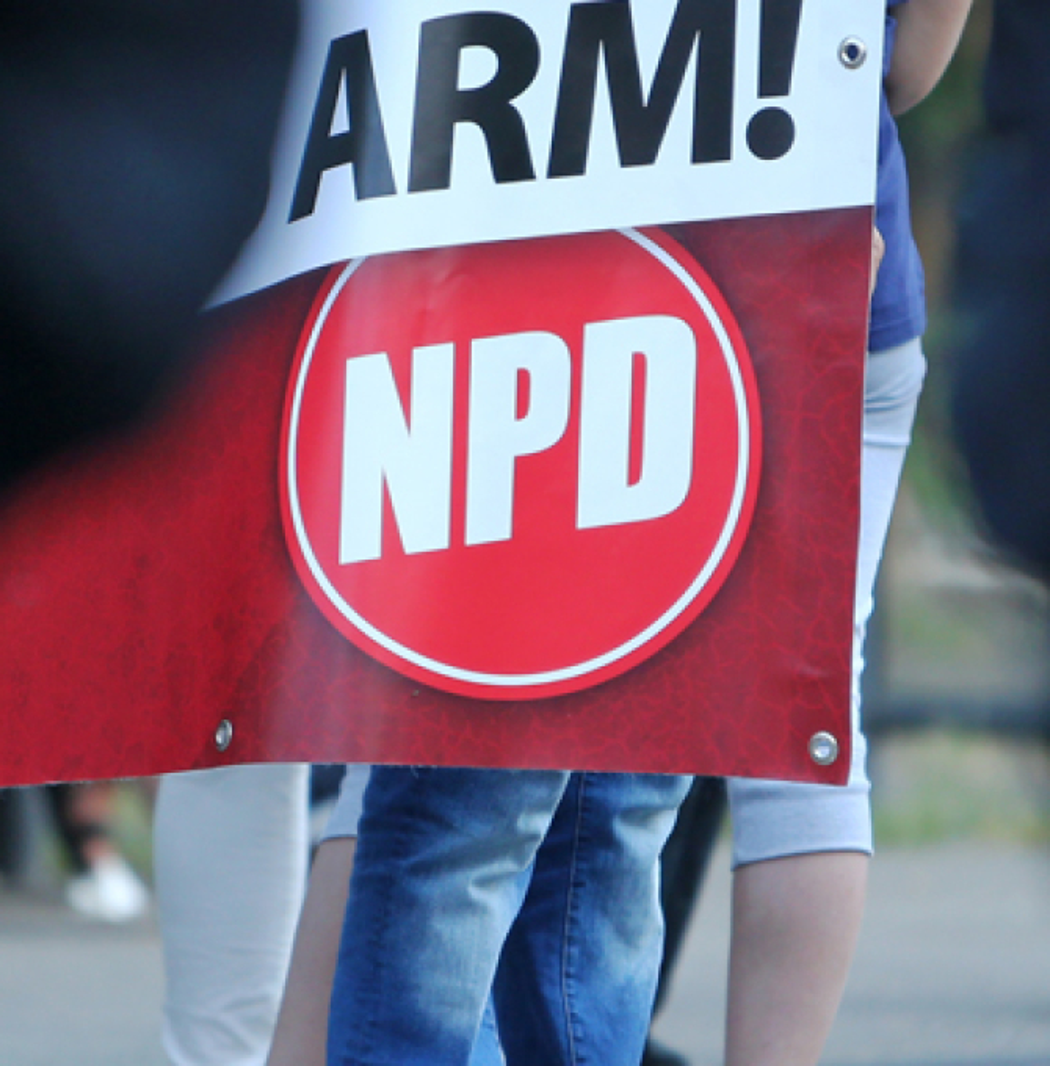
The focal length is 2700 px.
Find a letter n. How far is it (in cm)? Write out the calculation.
Location: (397, 455)
Opposite edges: (380, 557), (417, 348)
Size in the image = sqrt((417 - 380)^2 + (557 - 348)^2) = 212 px
True size: about 16.5 cm
Distance from the camera = focal length * true size / size in the image = 2700 * 16.5 / 212 = 210.1 cm
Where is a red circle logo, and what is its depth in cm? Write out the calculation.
Location: (517, 456)
Opposite edges: (301, 569), (743, 344)
Size in the image = sqrt((743 - 301)^2 + (569 - 344)^2) = 496 px
True size: about 38.5 cm
Distance from the camera = focal length * true size / size in the image = 2700 * 38.5 / 496 = 209.6 cm
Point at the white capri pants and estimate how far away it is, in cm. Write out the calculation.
Location: (847, 804)
Opposite edges: (795, 852), (917, 339)
Size in the image = sqrt((917 - 795)^2 + (852 - 339)^2) = 527 px
True size: about 49.7 cm
Distance from the camera = focal length * true size / size in the image = 2700 * 49.7 / 527 = 254.6 cm
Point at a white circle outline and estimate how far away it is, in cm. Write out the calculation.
Location: (590, 662)
Opposite edges: (311, 571), (749, 439)
Size in the image = sqrt((749 - 311)^2 + (571 - 439)^2) = 457 px
True size: about 35.3 cm
Distance from the camera = focal length * true size / size in the image = 2700 * 35.3 / 457 = 208.6 cm
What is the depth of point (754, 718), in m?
2.053
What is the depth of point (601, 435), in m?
2.096
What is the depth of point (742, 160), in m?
2.058
